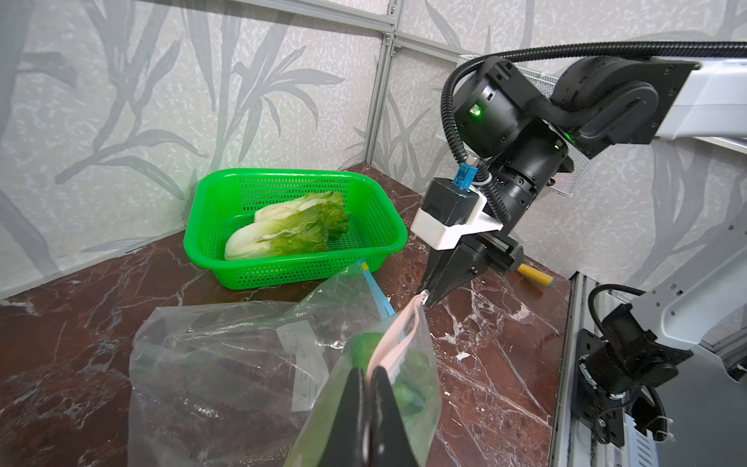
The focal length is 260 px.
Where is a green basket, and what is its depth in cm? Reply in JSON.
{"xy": [234, 192], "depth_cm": 55.8}
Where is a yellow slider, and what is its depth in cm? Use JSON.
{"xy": [535, 274], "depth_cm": 62.9}
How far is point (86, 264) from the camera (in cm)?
43.6
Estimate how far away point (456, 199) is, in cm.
18.7
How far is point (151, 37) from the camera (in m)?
0.393
